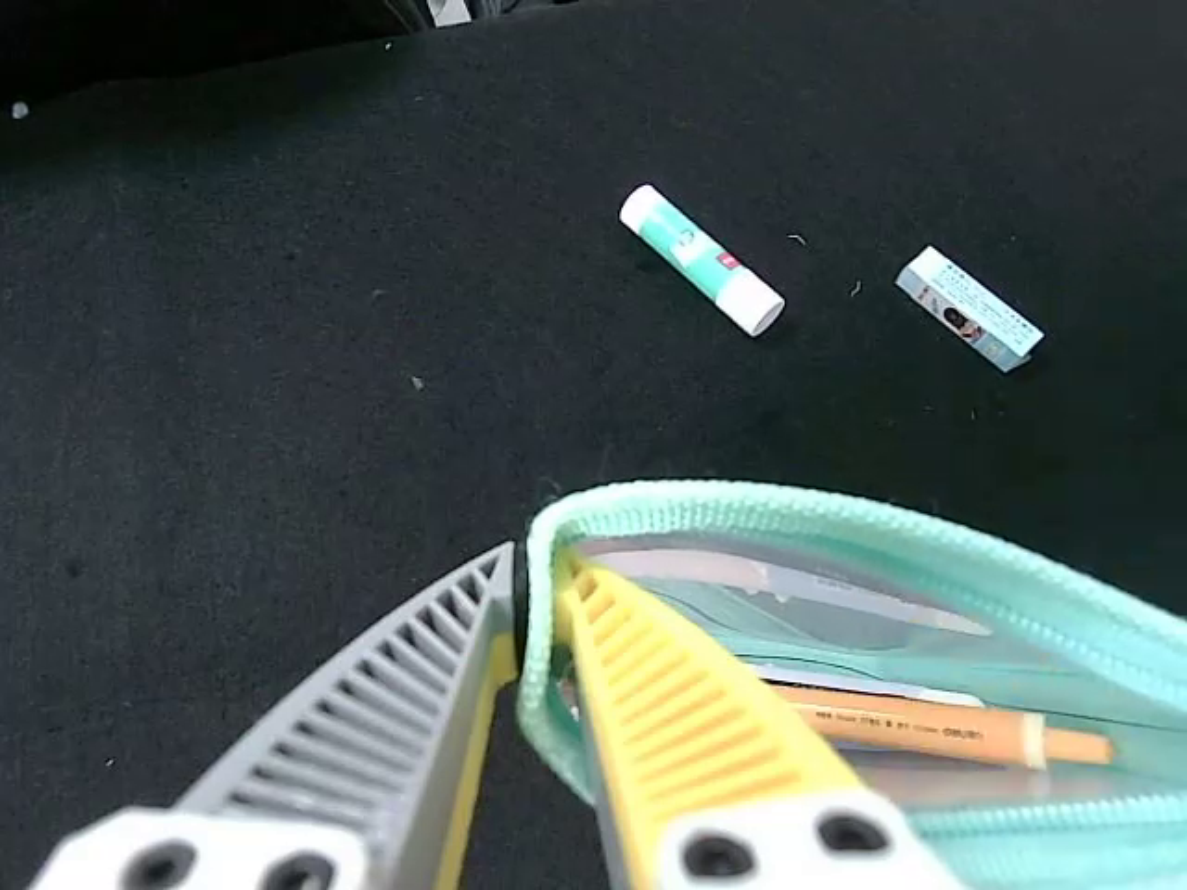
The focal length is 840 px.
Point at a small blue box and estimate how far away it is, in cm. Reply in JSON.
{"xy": [969, 308], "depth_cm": 29.3}
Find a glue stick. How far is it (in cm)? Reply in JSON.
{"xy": [700, 260], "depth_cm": 29.7}
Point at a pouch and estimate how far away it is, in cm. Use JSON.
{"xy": [835, 529], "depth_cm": 13.7}
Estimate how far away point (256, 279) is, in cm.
30.0
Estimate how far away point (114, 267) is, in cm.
30.1
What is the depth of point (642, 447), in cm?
28.8
